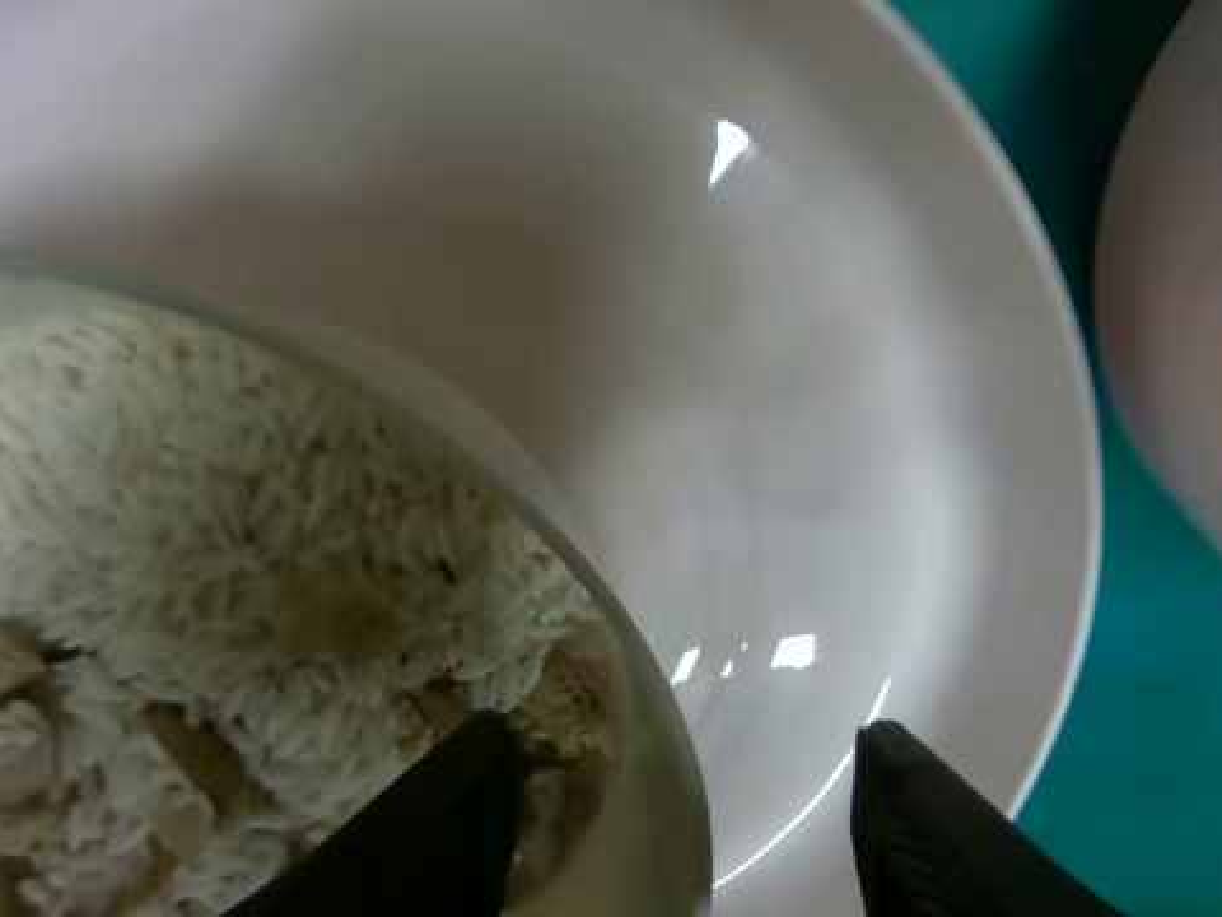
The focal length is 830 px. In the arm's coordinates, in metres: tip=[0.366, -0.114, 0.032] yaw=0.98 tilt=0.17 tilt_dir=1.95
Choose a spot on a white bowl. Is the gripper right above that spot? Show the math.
White bowl: at (655, 212)
Spot straight below the gripper: (666, 644)
Gap right in the picture ≈ -0.001 m
Gap up in the picture ≈ 0.059 m
Picture right, in the arm's axes = (cos(yaw), sin(yaw)) = (cos(0.98), sin(0.98)) = (0.557, 0.830)
Picture up, in the arm's axes = (-sin(yaw), cos(yaw)) = (-0.830, 0.557)
Move = gap right * picture right + gap up * picture up = -0.001 * (0.557, 0.830) + 0.059 * (-0.830, 0.557) = (-0.050, 0.032) m
Goal = tip + move = (0.366, -0.114) + (-0.050, 0.032) = (0.316, -0.082) m
Length of the move = sqrt((-0.050)^2 + 0.032^2) = 0.059 m
Lined up (within 0.02 m)? 0.059 >= 0.02, so no
